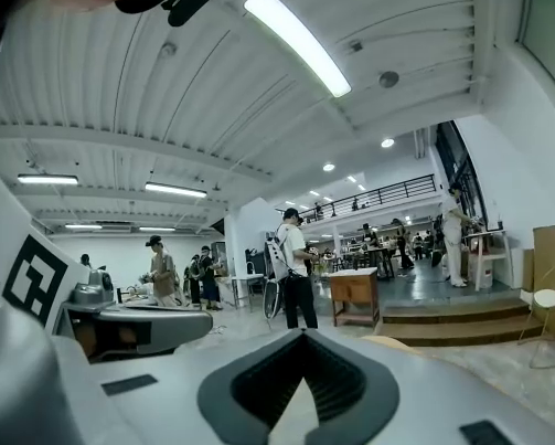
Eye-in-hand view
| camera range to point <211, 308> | 146.9 in. |
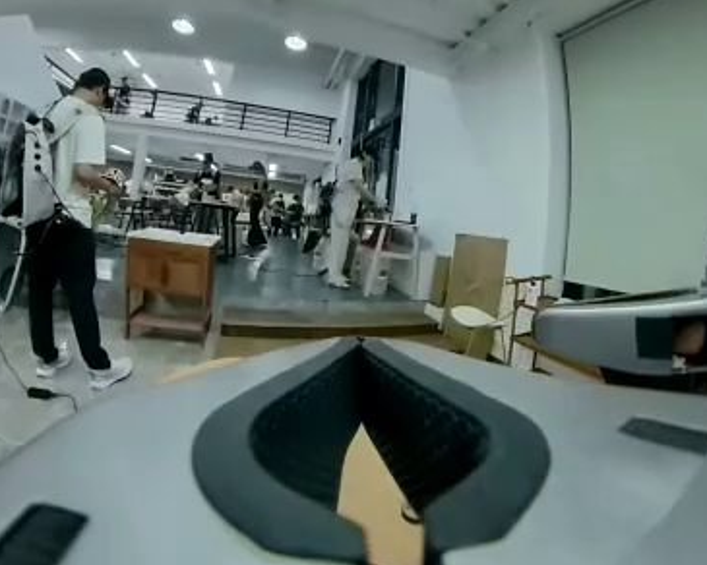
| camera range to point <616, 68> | 44.2 in. |
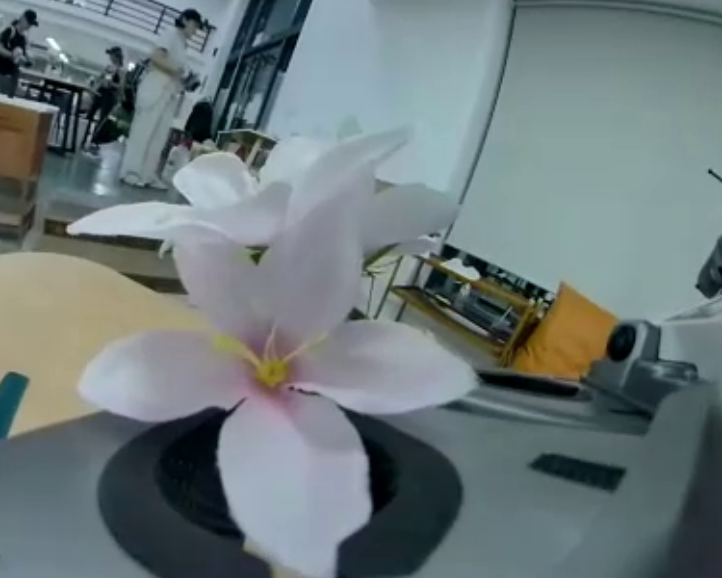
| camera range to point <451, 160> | 67.7 in. |
